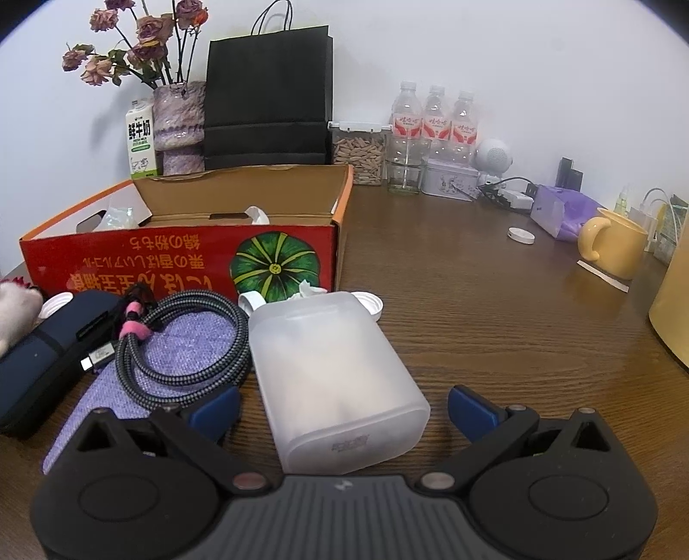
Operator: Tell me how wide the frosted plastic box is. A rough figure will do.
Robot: That'd be about 56 millimeters.
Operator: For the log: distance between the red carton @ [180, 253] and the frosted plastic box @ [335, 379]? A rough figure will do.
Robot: Estimated: 147 millimeters.
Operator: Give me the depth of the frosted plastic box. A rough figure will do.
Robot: Close to 118 millimeters.
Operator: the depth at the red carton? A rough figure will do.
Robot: I'd say 194 millimeters.
